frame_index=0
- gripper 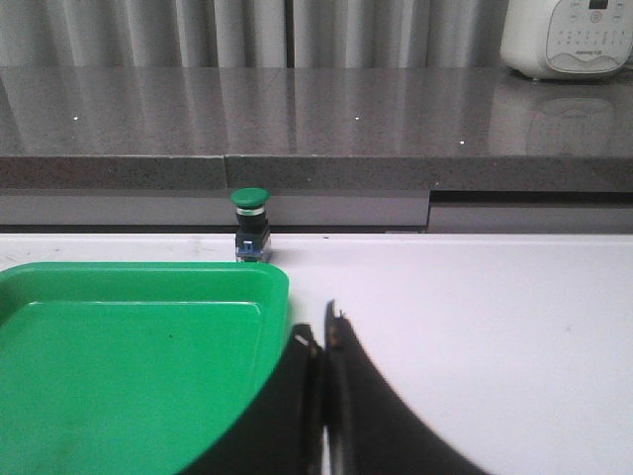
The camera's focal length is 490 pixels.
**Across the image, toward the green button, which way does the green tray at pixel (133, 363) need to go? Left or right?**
right

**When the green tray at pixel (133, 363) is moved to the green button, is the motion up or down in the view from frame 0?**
up

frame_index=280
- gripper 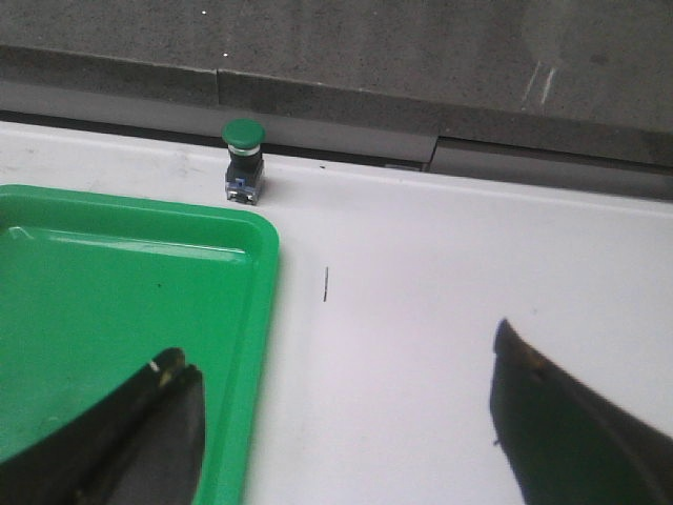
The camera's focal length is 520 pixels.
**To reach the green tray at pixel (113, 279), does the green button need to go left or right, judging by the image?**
left

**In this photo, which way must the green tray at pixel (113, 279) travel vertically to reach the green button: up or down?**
up

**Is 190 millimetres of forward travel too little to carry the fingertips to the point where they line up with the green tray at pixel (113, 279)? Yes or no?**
Yes.

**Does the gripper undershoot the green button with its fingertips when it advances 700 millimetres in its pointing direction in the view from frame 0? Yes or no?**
No.

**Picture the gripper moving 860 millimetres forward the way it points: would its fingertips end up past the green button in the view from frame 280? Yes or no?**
Yes.

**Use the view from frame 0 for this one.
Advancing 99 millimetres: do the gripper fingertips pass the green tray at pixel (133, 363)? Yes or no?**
No.

